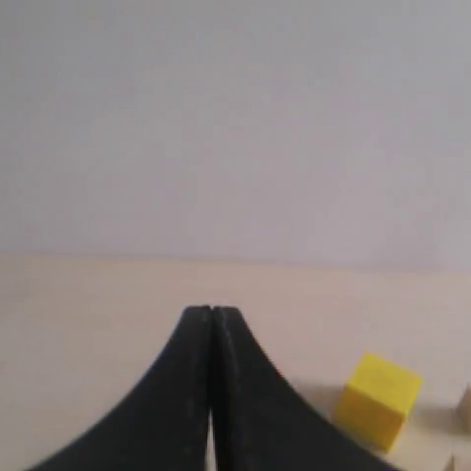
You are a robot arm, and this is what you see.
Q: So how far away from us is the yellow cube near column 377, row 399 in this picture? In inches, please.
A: 18.0 in.
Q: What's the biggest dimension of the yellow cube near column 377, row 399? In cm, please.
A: Roughly 8.0 cm at its longest.
